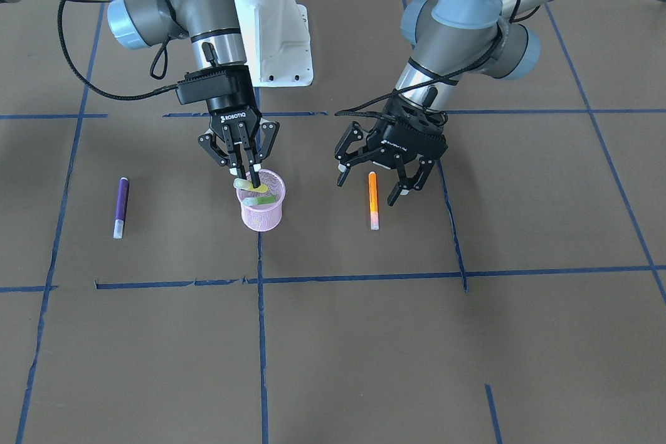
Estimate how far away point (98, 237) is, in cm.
85.4
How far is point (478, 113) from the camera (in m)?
1.017
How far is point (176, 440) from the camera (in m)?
0.719
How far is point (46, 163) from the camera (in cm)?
92.0
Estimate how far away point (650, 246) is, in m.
0.901
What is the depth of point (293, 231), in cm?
88.2
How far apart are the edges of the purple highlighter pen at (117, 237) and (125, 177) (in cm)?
13.2
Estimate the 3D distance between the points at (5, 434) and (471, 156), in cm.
103.8
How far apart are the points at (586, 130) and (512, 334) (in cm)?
55.2
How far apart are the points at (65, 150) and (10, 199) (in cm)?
14.8
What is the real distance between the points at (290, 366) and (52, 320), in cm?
43.9
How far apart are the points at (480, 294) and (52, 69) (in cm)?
107.3
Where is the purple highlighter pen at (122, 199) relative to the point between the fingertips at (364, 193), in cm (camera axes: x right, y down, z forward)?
-46.6, 0.0, 16.0
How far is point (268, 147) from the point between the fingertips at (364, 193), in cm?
18.0
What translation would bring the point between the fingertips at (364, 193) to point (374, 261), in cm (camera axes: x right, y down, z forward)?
4.3, 12.4, 13.5
